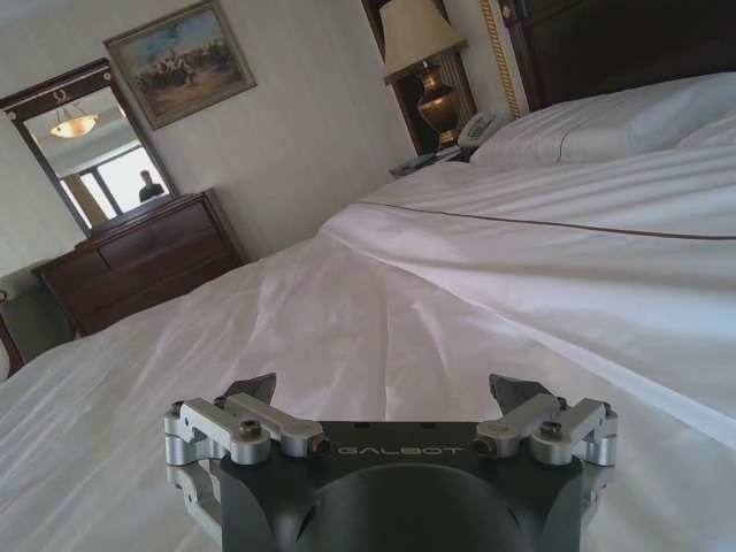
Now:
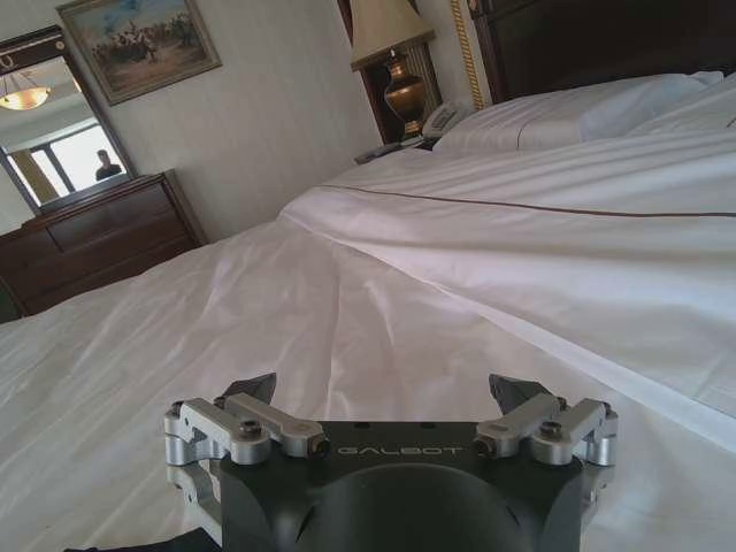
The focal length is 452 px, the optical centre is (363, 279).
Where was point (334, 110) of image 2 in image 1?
[366, 123]
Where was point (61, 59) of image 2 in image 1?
[108, 89]
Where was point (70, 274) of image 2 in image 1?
[119, 292]
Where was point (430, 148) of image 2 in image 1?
[467, 160]
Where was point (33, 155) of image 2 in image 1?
[83, 179]
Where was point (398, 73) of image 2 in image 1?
[431, 84]
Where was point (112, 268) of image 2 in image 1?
[157, 285]
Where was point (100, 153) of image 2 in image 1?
[143, 174]
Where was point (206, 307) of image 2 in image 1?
[255, 329]
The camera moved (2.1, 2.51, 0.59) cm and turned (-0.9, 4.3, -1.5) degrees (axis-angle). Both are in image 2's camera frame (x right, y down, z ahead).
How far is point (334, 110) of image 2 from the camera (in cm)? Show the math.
In image 1: (366, 123)
Lens distortion: small
Corrected for the turn = (366, 123) rotated by (0.9, -4.3, 1.5) degrees = (336, 114)
Shift in y = 114 - 110 = 4 px, too small to triangulate
Depth by eye ≈ 341.1 cm
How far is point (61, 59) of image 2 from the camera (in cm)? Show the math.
In image 1: (108, 89)
Lens distortion: small
Corrected for the turn = (108, 89) rotated by (0.9, -4.3, 1.5) degrees = (65, 64)
Shift in y = 64 - 59 = 5 px, too small to triangulate
Depth by eye ≈ 281.3 cm
